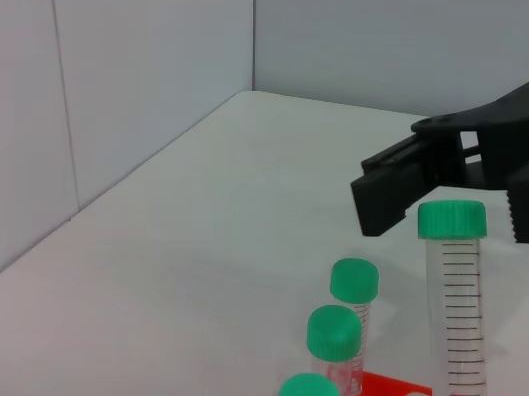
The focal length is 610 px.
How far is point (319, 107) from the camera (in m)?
0.775
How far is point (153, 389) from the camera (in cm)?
35.2
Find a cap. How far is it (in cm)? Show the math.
Pixel: (334, 328)
Edges: (334, 306), (334, 361)
Size in pixels = 361 - 306 = 55 px
Real size ~ 2.1 cm
Depth = focal length * real size / size in pixels = 610 * 2.1 / 55 = 23.3 cm
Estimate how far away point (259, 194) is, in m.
0.562
